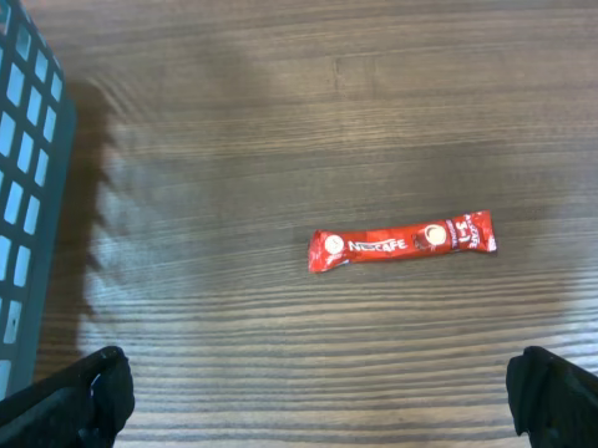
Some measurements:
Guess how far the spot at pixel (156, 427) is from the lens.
29.5 cm
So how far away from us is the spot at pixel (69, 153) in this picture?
35.5 cm
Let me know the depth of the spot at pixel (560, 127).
36.3 cm
